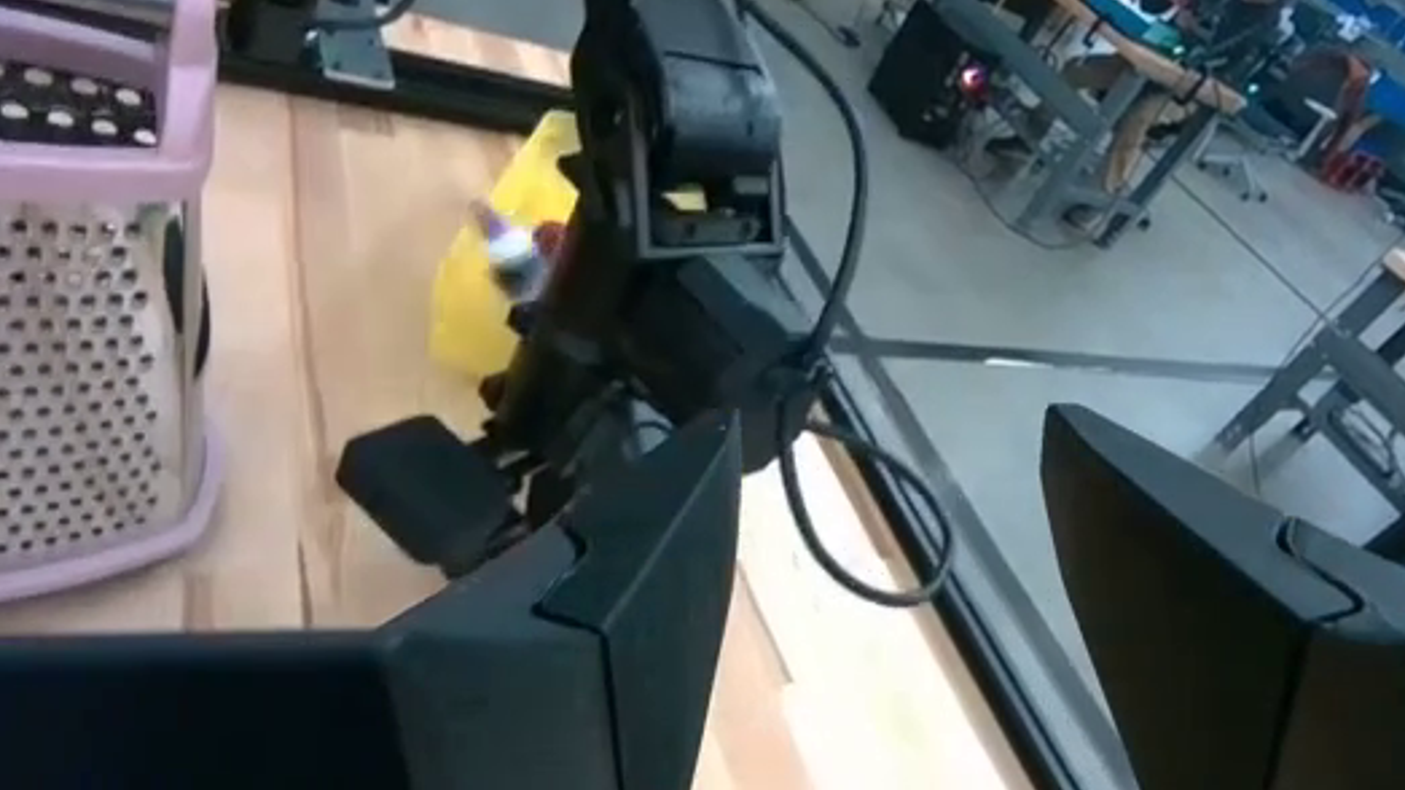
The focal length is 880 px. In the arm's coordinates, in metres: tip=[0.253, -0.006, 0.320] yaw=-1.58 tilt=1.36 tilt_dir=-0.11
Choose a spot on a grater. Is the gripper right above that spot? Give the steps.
Grater: at (95, 474)
Going straight down, the gripper lands: below the picture
Gap right in the picture ≈ -0.198 m
Gap up in the picture ≈ 0.157 m
Picture right, in the arm's axes = (cos(yaw), sin(yaw)) = (cos(-1.58), sin(-1.58)) = (-0.009, -1.000)
Picture up, in the arm's axes = (-sin(yaw), cos(yaw)) = (1.000, -0.009)
Move = gap right × picture right + gap up × picture up = -0.198 × (-0.009, -1.000) + 0.157 × (1.000, -0.009) = (0.159, 0.197) m
Target = tip + move = (0.253, -0.006) + (0.159, 0.197) = (0.412, 0.191) m
Length of the move = √(0.159² + 0.197²) = 0.253 m
Lined up (within 0.02 m)? 0.253 ≥ 0.02, so no
